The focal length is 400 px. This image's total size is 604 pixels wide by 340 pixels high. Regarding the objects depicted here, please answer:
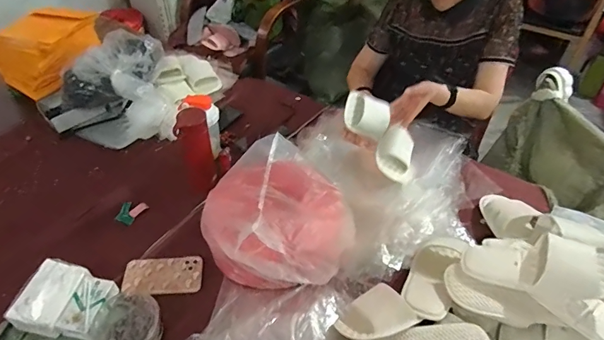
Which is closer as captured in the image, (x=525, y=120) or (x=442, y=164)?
(x=442, y=164)

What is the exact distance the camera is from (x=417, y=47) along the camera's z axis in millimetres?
1156

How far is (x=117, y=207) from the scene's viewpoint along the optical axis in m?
0.922

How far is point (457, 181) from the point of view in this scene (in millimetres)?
968

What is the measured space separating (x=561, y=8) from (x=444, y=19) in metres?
1.190

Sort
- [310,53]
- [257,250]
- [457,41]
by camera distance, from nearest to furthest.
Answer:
[257,250], [457,41], [310,53]

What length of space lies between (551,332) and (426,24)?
2.668ft

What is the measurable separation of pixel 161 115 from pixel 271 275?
64.5 cm

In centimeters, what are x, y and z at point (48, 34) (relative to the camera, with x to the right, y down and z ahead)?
(-75.7, -40.5, 115.9)

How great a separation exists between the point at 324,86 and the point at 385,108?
4.352 feet

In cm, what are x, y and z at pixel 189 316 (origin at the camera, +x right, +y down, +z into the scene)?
(-21.7, 28.2, 75.3)

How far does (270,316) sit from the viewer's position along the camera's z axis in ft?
2.405

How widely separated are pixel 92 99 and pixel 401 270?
0.956 metres

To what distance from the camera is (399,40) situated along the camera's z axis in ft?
3.849

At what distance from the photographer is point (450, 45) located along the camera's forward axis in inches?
43.73

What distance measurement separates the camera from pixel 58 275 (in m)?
0.740

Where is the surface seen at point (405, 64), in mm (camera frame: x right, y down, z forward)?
(308, -314, 1196)

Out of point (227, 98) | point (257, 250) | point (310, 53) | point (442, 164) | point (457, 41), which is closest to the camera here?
point (257, 250)

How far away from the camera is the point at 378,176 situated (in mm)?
951

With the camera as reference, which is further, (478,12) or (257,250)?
(478,12)

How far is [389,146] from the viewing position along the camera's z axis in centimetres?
94.5

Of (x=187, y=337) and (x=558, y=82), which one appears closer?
(x=187, y=337)

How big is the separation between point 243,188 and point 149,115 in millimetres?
497
